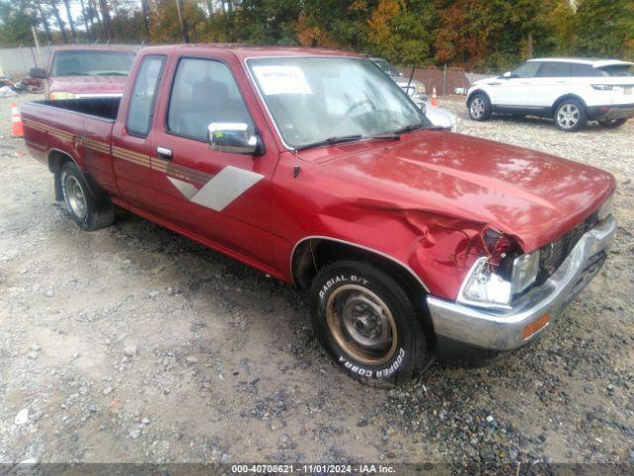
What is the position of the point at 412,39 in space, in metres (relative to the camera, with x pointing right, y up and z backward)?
(5.12, 10.64, -26.14)

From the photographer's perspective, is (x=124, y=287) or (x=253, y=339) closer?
(x=253, y=339)

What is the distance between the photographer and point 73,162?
17.0ft

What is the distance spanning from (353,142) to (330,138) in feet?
0.55

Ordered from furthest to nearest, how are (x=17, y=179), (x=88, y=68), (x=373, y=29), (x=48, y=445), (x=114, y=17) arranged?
(x=114, y=17), (x=373, y=29), (x=88, y=68), (x=17, y=179), (x=48, y=445)

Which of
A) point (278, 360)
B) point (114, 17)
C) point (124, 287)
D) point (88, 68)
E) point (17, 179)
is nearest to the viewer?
point (278, 360)

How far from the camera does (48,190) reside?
704 cm

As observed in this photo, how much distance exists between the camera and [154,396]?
2918 mm

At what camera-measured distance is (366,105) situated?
11.9 feet

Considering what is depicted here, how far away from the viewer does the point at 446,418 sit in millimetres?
2713

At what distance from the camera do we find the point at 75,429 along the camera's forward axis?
8.79 ft

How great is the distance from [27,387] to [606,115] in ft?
38.3

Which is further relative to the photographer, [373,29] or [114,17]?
[114,17]

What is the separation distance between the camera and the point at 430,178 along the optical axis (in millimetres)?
2723

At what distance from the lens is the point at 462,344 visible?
2.41m

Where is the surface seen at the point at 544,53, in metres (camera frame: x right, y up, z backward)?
(10.88, 8.84, -23.36)

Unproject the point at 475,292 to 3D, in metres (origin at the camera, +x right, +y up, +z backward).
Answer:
(0.75, -0.26, -2.32)

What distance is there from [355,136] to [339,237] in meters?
0.91

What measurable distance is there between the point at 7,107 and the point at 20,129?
7366 millimetres

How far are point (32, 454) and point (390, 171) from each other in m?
2.44

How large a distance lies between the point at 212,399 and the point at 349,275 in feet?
3.58

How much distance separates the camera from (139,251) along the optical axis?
4922mm

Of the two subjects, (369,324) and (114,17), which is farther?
(114,17)
